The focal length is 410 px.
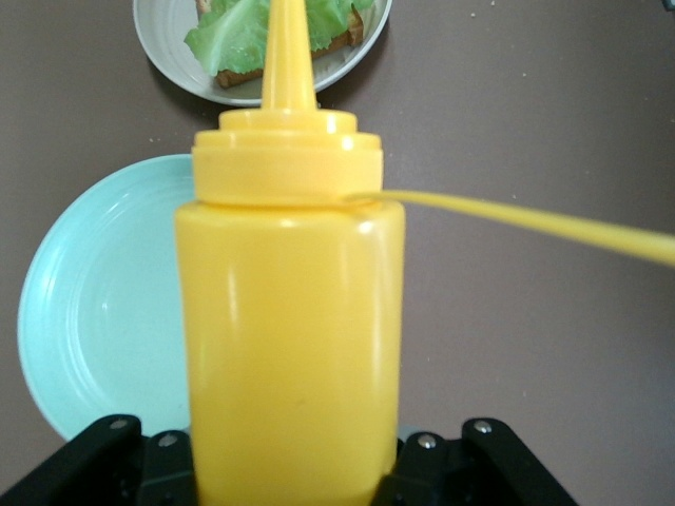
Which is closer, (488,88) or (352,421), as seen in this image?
(352,421)

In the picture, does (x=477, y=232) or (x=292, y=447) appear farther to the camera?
(x=477, y=232)

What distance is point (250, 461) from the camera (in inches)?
3.06

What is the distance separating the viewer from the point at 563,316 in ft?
0.862

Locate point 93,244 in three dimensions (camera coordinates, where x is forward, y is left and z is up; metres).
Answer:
(0.286, 0.174, 0.008)

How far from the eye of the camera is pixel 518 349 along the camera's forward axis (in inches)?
10.24

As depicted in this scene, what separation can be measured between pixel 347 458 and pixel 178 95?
321 millimetres

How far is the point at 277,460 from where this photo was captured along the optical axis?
76mm

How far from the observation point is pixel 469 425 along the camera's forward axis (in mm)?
103

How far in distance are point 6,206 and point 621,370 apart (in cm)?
45.0

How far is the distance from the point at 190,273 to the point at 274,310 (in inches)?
0.70

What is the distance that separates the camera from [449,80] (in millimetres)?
308

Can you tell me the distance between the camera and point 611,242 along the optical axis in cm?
27.2

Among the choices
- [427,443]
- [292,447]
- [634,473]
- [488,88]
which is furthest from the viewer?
[488,88]

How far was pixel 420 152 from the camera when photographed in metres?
0.296

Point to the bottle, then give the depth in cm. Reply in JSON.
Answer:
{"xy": [286, 315], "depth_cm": 6.9}

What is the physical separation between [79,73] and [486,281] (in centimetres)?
36.0

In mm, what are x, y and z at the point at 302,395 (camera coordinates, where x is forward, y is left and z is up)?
(74, 7, -25)
